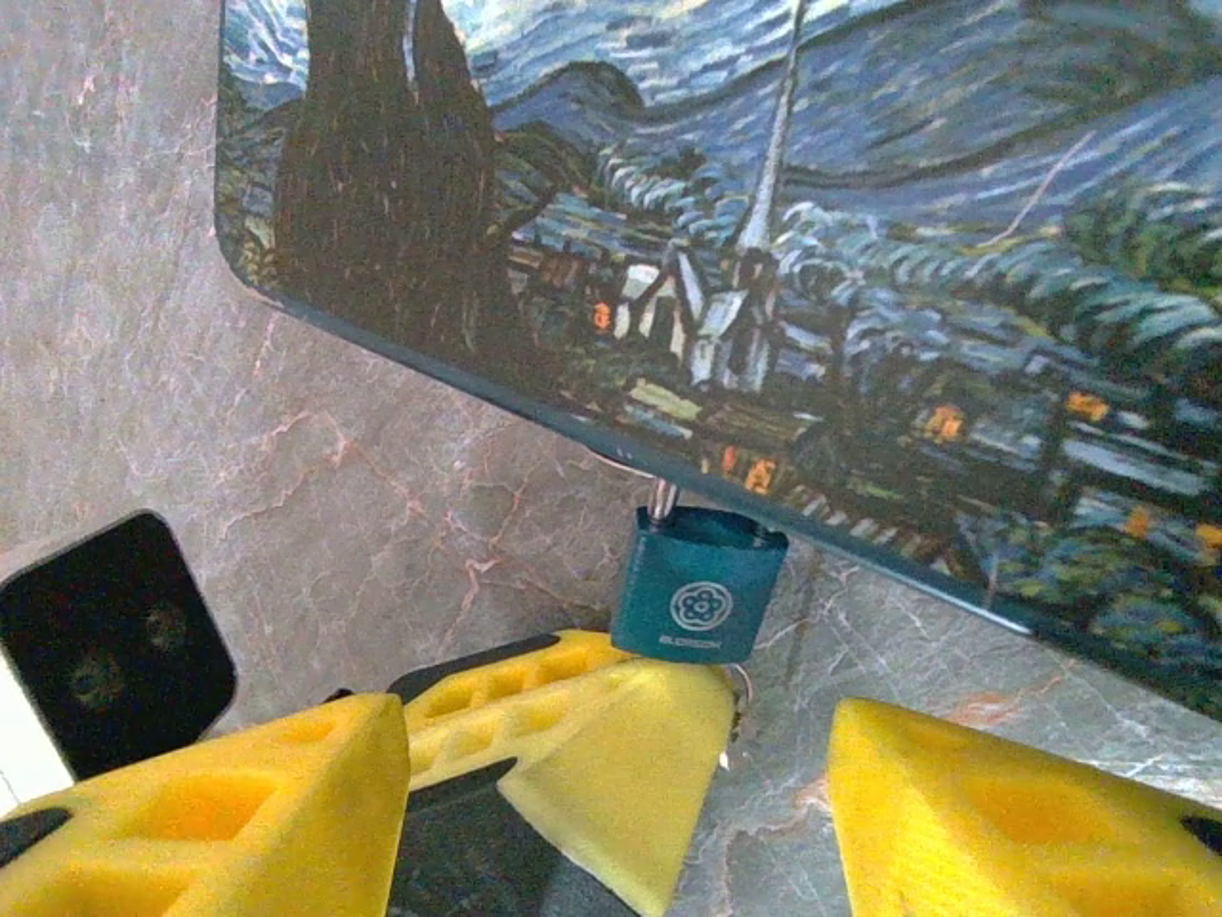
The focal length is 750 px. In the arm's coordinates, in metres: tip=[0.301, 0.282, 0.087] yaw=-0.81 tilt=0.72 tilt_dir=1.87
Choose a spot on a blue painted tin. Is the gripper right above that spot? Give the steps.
Blue painted tin: at (764, 249)
Going straight down, the gripper lands at: (838, 588)
Error right in the picture ≈ 0.022 m (measured in the arm's xy plane; from this camera angle, the point appears left of the landing spot)
Error up in the picture ≈ 0.056 m
Picture right, in the arm's axes = (cos(yaw), sin(yaw)) = (cos(-0.81), sin(-0.81)) = (0.689, -0.724)
Picture up, in the arm's axes = (-sin(yaw), cos(yaw)) = (0.724, 0.689)
Move = error right × picture right + error up × picture up = 0.022 × (0.689, -0.724) + 0.056 × (0.724, 0.689) = (0.056, 0.023) m
Goal = tip + move = (0.301, 0.282) + (0.056, 0.023) = (0.357, 0.305) m
Length of the move = √(0.056² + 0.023²) = 0.061 m
Lined up (within 0.02 m)? 0.061 ≥ 0.02, so no
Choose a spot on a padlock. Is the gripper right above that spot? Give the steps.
Padlock: at (697, 589)
Going straight down, the gripper lands at: (838, 588)
Error right in the picture ≈ -0.007 m
Error up in the picture ≈ 0.010 m
Picture right, in the arm's axes = (cos(yaw), sin(yaw)) = (cos(-0.81), sin(-0.81)) = (0.689, -0.724)
Picture up, in the arm's axes = (-sin(yaw), cos(yaw)) = (0.724, 0.689)
Move = error right × picture right + error up × picture up = -0.007 × (0.689, -0.724) + 0.010 × (0.724, 0.689) = (0.002, 0.012) m
Goal = tip + move = (0.301, 0.282) + (0.002, 0.012) = (0.303, 0.294) m
Length of the move = √(0.002² + 0.012²) = 0.012 m
Lined up (within 0.02 m)? 0.012 < 0.02, so yes
